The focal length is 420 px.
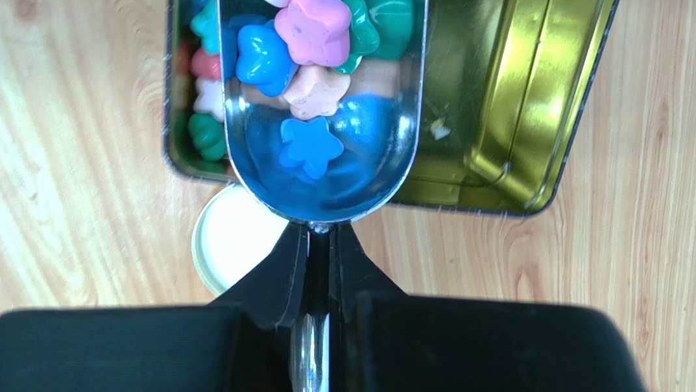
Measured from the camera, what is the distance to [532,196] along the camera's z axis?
204mm

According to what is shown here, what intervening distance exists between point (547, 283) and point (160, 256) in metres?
0.246

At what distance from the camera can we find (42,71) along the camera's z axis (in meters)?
0.199

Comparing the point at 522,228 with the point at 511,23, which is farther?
the point at 522,228

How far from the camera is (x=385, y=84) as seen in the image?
4.62 inches

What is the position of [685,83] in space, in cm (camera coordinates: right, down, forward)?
(19.1, -6.4, 24.8)

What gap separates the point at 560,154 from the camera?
0.635 ft

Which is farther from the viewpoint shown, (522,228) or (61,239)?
(522,228)

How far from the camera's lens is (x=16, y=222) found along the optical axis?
22.4 centimetres

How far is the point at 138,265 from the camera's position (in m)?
0.243

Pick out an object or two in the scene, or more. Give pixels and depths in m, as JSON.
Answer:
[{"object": "open tin", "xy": [511, 97], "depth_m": 0.226}, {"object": "steel scoop", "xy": [365, 159], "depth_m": 0.119}, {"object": "wooden table", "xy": [54, 146], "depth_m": 0.213}]

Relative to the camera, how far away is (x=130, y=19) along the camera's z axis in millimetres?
197

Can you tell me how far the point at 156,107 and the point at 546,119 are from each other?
19.7 cm

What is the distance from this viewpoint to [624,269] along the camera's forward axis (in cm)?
28.8

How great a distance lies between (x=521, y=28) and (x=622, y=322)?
0.218 m

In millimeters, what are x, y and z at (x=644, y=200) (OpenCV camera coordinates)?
(183, 2, 272)

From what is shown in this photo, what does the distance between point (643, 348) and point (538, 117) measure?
0.215m
